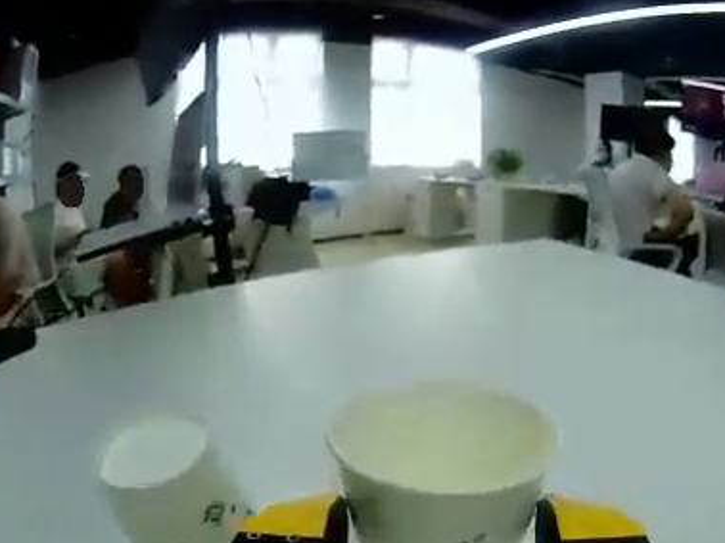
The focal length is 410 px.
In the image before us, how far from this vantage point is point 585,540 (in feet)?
0.21

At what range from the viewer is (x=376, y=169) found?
5124mm

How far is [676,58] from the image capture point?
146.22 inches

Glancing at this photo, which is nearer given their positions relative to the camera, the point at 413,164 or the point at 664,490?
the point at 664,490

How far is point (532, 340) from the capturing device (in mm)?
380

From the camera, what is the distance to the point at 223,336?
452 millimetres

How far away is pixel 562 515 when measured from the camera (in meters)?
0.08

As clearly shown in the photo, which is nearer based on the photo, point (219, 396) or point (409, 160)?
point (219, 396)

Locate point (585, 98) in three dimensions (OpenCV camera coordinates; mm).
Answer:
(3681, -3138, 5836)

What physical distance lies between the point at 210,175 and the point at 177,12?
1.126 feet

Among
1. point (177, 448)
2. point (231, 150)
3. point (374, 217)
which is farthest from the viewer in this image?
point (374, 217)

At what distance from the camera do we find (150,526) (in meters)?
0.11

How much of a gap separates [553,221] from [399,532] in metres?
4.08

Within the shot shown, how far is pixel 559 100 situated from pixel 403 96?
2861mm

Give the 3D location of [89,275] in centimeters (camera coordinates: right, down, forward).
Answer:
(-184.2, -3.3, 226.8)

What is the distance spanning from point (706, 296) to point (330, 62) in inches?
196.25

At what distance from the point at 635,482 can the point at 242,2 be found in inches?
186.13

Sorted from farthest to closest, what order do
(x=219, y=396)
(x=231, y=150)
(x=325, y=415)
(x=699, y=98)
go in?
(x=231, y=150)
(x=699, y=98)
(x=219, y=396)
(x=325, y=415)

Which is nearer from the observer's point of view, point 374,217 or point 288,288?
point 288,288

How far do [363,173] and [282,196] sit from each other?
9.566ft

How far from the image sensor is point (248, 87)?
425.8 cm

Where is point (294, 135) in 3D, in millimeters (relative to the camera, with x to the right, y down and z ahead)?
(-815, -1556, 4450)

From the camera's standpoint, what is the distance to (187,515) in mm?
118
